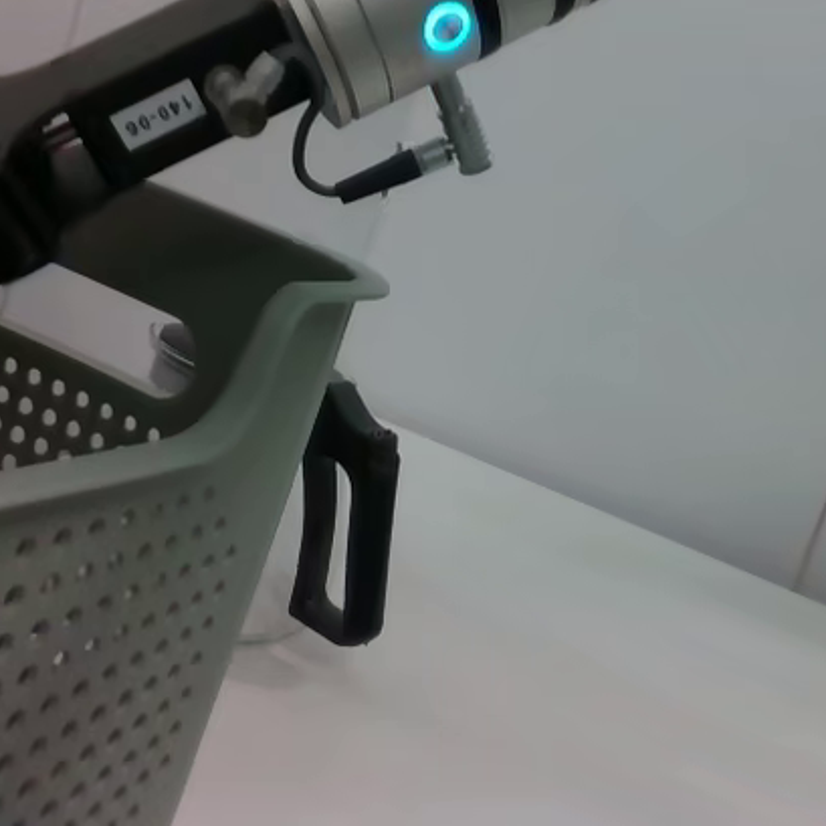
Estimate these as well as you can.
Estimate depth: the black handle. [m] 0.501 m.
Can you estimate how long the black handle is? [m] 0.104 m.
